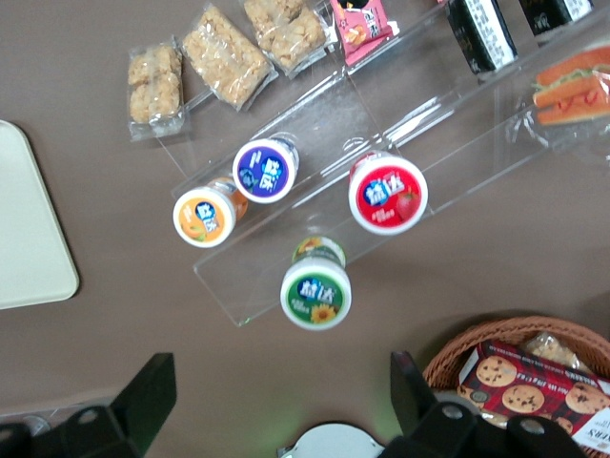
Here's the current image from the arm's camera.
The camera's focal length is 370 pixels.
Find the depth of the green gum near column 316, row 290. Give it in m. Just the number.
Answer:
0.278
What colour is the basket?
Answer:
Brown
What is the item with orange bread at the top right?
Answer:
It is a wrapped sandwich.
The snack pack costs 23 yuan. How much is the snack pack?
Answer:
23 yuan
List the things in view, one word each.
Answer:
Bottles, snacks, sandwich, basket, cookies, tray, gripper
